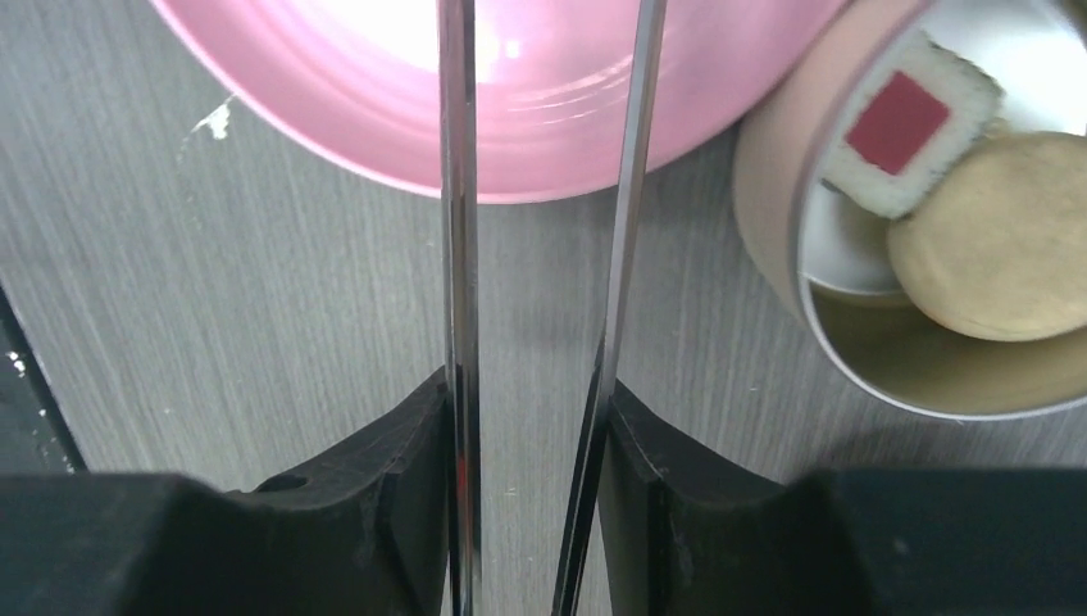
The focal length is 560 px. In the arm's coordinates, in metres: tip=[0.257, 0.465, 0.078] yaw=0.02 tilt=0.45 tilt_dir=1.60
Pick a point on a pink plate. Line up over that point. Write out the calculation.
Pink plate: at (326, 63)
Going straight down, the gripper lands at: (528, 294)
Error right in the picture ≈ -0.059 m
Error up in the picture ≈ 0.078 m
Picture right, in the arm's axes = (cos(yaw), sin(yaw)) = (cos(0.02), sin(0.02)) = (1.000, 0.020)
Picture up, in the arm's axes = (-sin(yaw), cos(yaw)) = (-0.020, 1.000)
Move = error right × picture right + error up × picture up = -0.059 × (1.000, 0.020) + 0.078 × (-0.020, 1.000) = (-0.061, 0.077) m
Target = tip + move = (0.257, 0.465) + (-0.061, 0.077) = (0.196, 0.542) m
Distance to move = √((-0.061)² + 0.077²) = 0.098 m
Already lined up (within 0.02 m)? 0.098 ≥ 0.02, so no
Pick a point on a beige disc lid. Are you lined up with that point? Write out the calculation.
Beige disc lid: at (986, 247)
Going straight down, the gripper lands at: (528, 294)
Error right in the picture ≈ 0.127 m
Error up in the picture ≈ 0.033 m
Picture right, in the arm's axes = (cos(yaw), sin(yaw)) = (cos(0.02), sin(0.02)) = (1.000, 0.020)
Picture up, in the arm's axes = (-sin(yaw), cos(yaw)) = (-0.020, 1.000)
Move = error right × picture right + error up × picture up = 0.127 × (1.000, 0.020) + 0.033 × (-0.020, 1.000) = (0.126, 0.036) m
Target = tip + move = (0.257, 0.465) + (0.126, 0.036) = (0.383, 0.501) m
Distance to move = √(0.126² + 0.036²) = 0.131 m
Lined up (within 0.02 m)? 0.131 ≥ 0.02, so no
